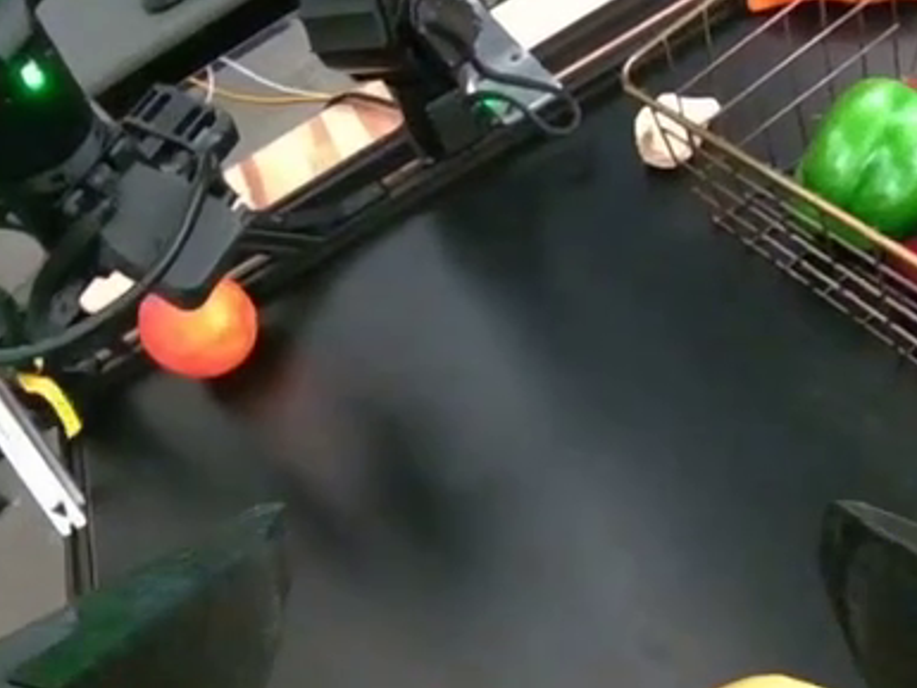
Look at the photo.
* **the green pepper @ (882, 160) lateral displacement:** Right 18.0 cm.
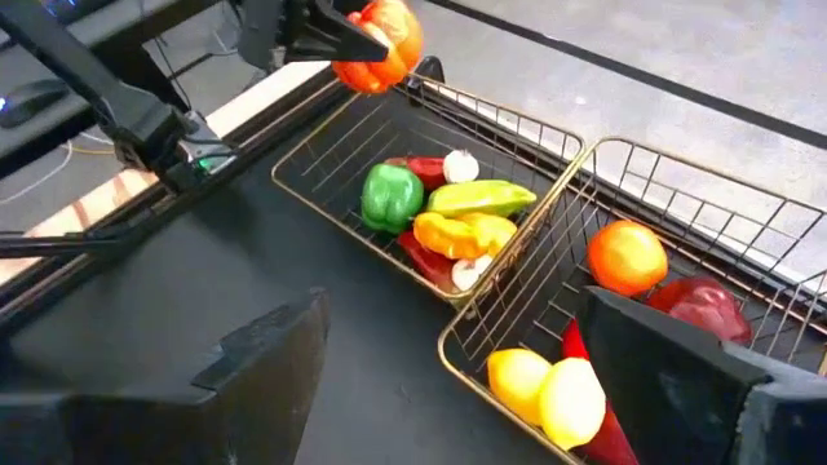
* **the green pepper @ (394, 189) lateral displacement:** Left 4.4 cm.
